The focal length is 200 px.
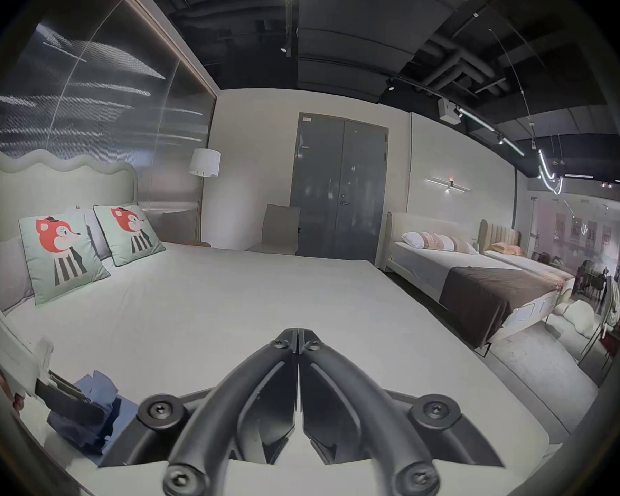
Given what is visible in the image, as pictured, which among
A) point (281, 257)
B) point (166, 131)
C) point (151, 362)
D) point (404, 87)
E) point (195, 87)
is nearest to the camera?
point (151, 362)

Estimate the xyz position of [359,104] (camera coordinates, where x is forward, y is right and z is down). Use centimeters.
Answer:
(256.8, 81.8, -232.0)

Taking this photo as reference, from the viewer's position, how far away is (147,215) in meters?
1.490

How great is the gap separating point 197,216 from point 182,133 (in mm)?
1218

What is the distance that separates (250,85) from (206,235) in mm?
2541

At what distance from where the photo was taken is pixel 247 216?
276.5cm

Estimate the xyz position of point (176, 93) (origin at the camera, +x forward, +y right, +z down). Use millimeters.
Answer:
(1413, -1502, -1761)

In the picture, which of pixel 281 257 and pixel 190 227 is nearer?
pixel 281 257

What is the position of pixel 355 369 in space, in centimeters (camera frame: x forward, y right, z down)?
(7.2, 2.0, 5.2)

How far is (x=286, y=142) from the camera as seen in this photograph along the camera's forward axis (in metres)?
2.625

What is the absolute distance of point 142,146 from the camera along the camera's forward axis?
1.202 meters

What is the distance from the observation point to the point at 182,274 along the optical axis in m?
0.784

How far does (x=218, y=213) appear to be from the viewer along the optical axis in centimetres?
269.6

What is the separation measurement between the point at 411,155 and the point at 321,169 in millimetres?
1572

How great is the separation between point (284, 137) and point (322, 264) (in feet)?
7.440

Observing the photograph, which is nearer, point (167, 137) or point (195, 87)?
point (167, 137)

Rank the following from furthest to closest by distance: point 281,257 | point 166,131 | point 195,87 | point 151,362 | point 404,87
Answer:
point 404,87
point 195,87
point 166,131
point 281,257
point 151,362

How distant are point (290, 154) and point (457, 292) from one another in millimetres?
2686

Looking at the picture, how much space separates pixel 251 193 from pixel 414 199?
2602 mm

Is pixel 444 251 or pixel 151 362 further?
pixel 444 251

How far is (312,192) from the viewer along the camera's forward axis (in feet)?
9.243

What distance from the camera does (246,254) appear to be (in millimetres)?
1270

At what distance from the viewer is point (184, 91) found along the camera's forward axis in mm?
1526
